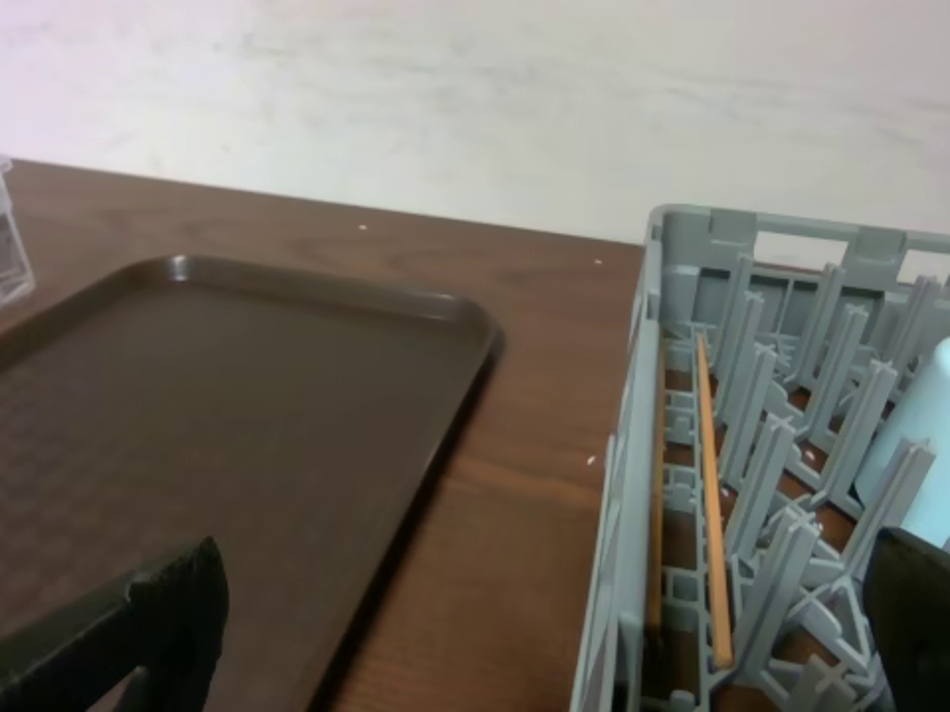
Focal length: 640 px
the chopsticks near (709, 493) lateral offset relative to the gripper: Right by 8.2 cm
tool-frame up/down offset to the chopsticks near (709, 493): Down by 12.3 cm
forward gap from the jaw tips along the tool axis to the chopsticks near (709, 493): 18.8 cm
